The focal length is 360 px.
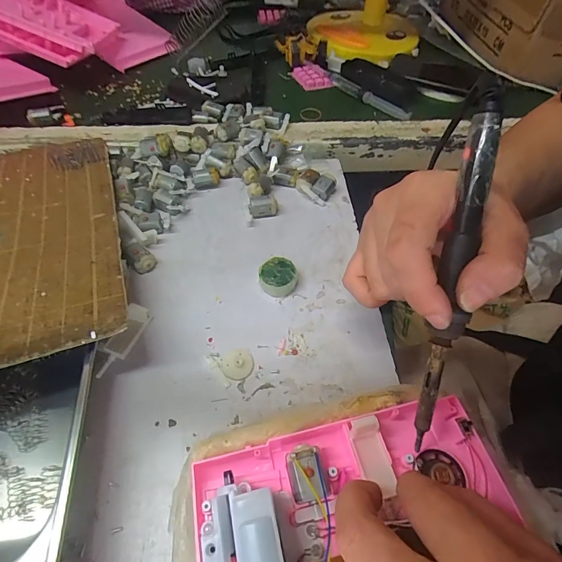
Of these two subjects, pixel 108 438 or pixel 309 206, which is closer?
pixel 108 438

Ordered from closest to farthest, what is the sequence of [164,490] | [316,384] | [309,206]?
[164,490]
[316,384]
[309,206]

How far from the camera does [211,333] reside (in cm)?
29.0

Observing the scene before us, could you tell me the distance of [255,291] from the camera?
31.7 cm

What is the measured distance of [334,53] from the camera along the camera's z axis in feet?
1.851

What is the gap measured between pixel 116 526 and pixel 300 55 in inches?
23.52

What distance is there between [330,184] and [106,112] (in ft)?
1.010

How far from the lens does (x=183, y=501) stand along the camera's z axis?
0.647 ft

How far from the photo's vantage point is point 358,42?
570mm

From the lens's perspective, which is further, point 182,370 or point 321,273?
point 321,273

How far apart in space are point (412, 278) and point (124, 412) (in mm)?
212

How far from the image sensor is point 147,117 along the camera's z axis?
44.2cm

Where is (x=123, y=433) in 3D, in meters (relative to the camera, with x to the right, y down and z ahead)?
(-0.107, 0.103, 0.242)

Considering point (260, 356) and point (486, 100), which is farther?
point (486, 100)

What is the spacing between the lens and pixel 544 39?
19.04 inches

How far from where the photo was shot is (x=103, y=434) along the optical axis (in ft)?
0.789

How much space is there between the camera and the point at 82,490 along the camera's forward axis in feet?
0.722

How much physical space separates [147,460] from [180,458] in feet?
0.070

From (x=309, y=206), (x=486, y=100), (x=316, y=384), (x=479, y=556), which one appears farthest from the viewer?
(x=486, y=100)

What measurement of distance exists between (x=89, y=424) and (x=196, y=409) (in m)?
0.071

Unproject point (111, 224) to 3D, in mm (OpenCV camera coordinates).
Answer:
(-148, -50, 310)

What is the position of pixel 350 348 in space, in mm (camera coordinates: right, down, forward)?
(55, 54, 284)

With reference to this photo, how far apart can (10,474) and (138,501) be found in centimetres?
8.1
